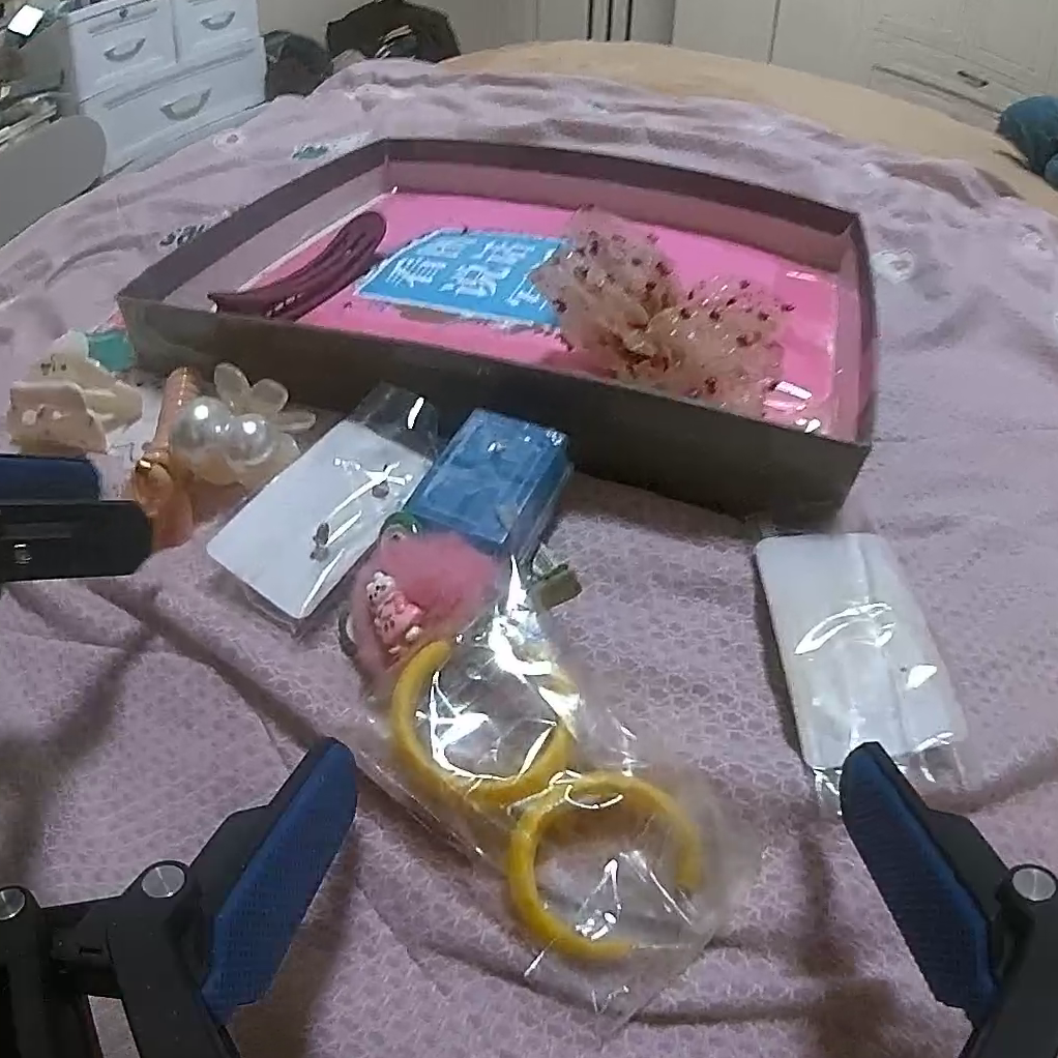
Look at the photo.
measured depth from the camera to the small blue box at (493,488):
0.155 m
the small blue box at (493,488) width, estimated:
0.033 m
